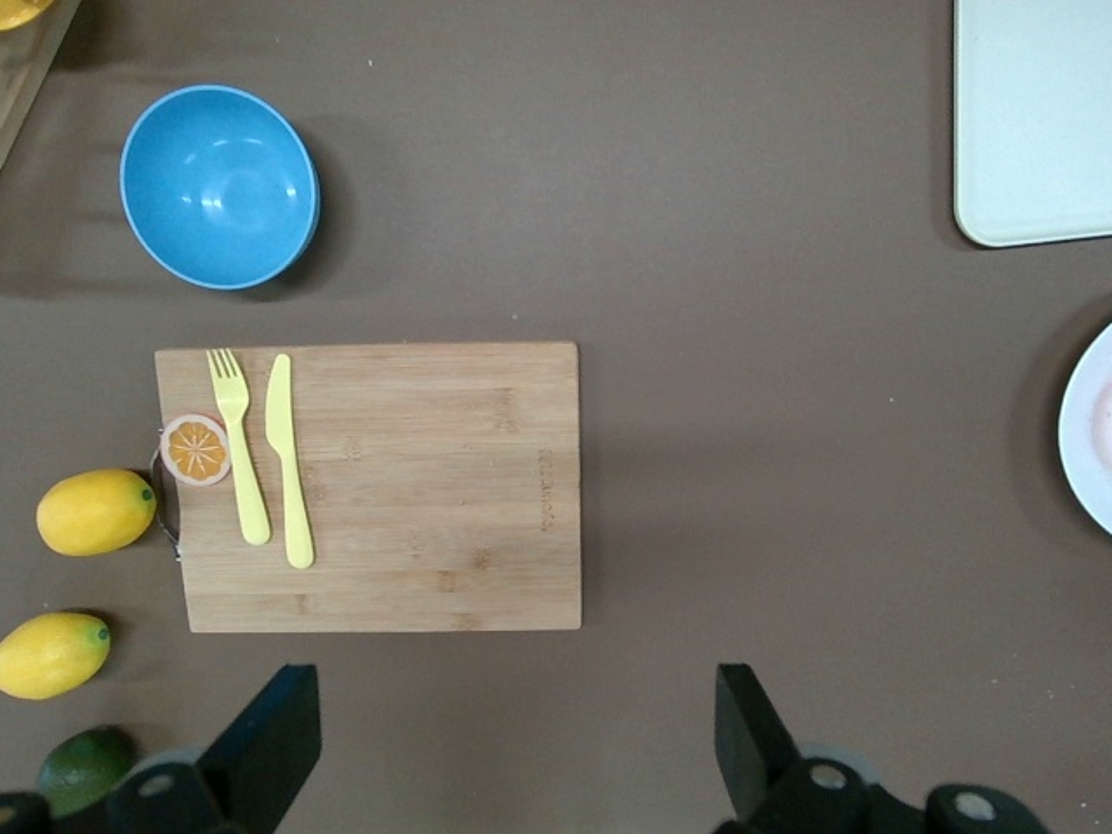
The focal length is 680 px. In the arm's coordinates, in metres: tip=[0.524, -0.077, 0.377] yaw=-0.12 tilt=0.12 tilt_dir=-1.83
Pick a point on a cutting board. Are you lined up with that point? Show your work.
Cutting board: pixel (438, 450)
Going straight down, the gripper lands at: (556, 404)
Gap right in the picture ~ -0.093 m
Gap up in the picture ~ -0.035 m
Picture right, in the arm's axes = (cos(yaw), sin(yaw)) = (cos(-0.12), sin(-0.12)) = (0.993, -0.120)
Picture up, in the arm's axes = (-sin(yaw), cos(yaw)) = (0.120, 0.993)
Move = gap right * picture right + gap up * picture up = -0.093 * (0.993, -0.120) + (-0.035) * (0.120, 0.993) = (-0.097, -0.024) m
New position = tip + move = (0.524, -0.077) + (-0.097, -0.024) = (0.427, -0.101) m
Distance to move = sqrt((-0.097)**2 + (-0.024)**2) = 0.100 m
Lined up (within 0.02 m)? 0.100 >= 0.02, so no
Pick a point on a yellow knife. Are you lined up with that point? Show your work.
Yellow knife: pixel (280, 391)
Going straight down, the gripper lands at: (556, 404)
Gap right in the picture ~ -0.214 m
Gap up in the picture ~ 0.013 m
Picture right, in the arm's axes = (cos(yaw), sin(yaw)) = (cos(-0.12), sin(-0.12)) = (0.993, -0.120)
Picture up, in the arm's axes = (-sin(yaw), cos(yaw)) = (0.120, 0.993)
Move = gap right * picture right + gap up * picture up = -0.214 * (0.993, -0.120) + 0.013 * (0.120, 0.993) = (-0.211, 0.039) m
New position = tip + move = (0.524, -0.077) + (-0.211, 0.039) = (0.313, -0.038) m
Distance to move = sqrt((-0.211)**2 + 0.039**2) = 0.215 m
Lined up (within 0.02 m)? 0.215 >= 0.02, so no
